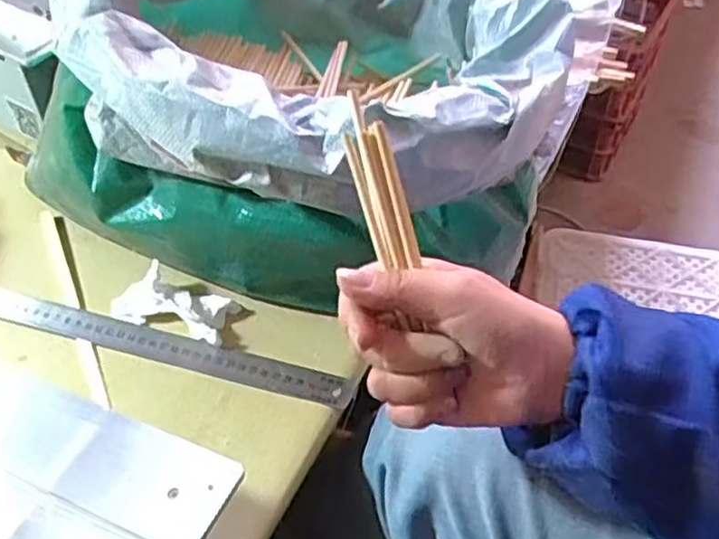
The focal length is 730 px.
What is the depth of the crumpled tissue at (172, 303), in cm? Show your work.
Edge pixels: (123, 291), (223, 341)
Real size: about 9.4 cm
Apparent size = sqrt((223 - 123)^2 + (341 - 291)^2) = 112 px
Depth = focal length * real size / apparent size = 730 * 9.4 / 112 = 61.3 cm
